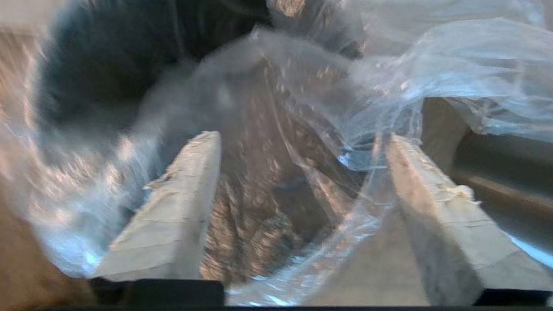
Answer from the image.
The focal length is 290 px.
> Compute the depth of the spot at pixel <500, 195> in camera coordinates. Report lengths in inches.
Approximately 16.1in
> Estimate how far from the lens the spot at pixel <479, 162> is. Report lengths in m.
Approximately 0.456m
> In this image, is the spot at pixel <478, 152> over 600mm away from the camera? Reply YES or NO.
NO
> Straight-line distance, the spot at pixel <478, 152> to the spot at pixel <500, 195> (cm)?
Approximately 8.5cm
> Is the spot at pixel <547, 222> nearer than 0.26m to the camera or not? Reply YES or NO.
NO
